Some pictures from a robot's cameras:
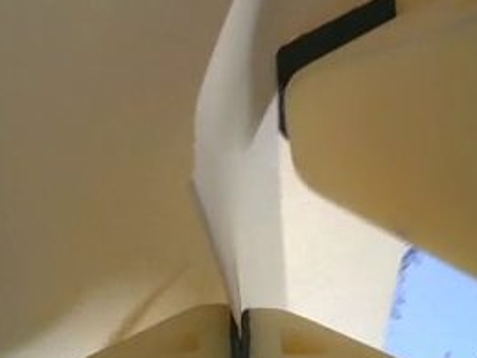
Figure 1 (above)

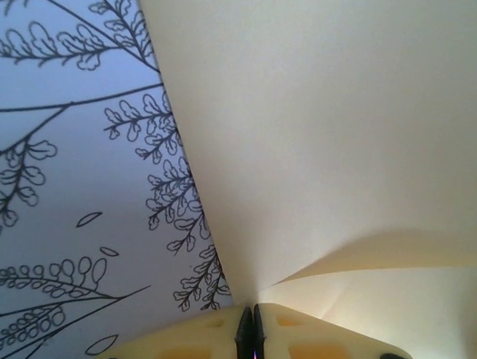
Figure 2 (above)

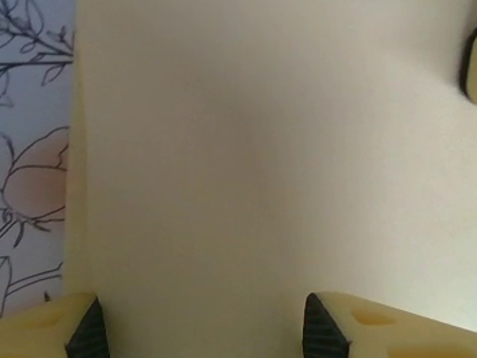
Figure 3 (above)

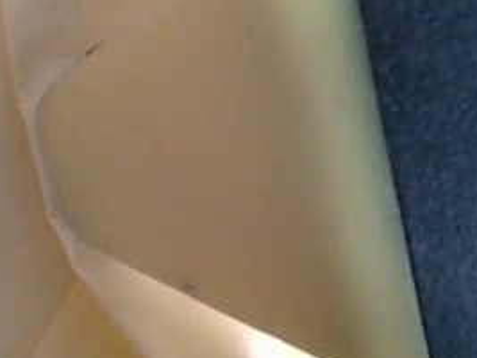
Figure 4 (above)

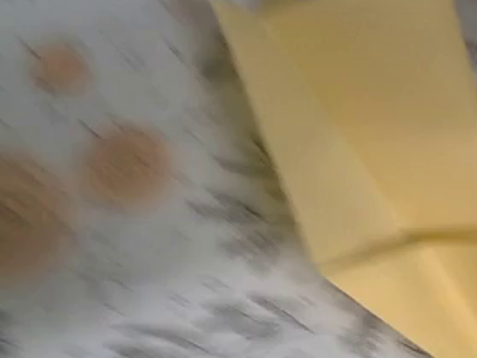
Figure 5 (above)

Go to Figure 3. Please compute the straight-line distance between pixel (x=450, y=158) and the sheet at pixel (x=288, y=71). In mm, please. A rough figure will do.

43 millimeters

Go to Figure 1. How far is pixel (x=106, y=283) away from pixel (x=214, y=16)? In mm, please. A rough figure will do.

46 millimeters

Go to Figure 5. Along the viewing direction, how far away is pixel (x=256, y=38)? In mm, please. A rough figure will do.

246 millimeters

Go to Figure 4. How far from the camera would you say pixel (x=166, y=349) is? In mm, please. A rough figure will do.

87 millimeters

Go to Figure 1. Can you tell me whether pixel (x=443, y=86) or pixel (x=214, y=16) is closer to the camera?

pixel (x=443, y=86)

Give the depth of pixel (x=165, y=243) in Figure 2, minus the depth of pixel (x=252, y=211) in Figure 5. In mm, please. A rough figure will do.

-159 millimeters

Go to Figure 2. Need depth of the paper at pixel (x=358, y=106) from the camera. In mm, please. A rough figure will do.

95 millimeters

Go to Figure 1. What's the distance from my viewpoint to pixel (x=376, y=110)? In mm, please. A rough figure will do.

83 millimeters

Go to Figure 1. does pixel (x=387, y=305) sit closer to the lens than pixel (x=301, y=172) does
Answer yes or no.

no

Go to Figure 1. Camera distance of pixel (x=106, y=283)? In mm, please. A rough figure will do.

113 millimeters

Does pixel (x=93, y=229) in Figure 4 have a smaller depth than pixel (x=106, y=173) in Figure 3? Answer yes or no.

yes

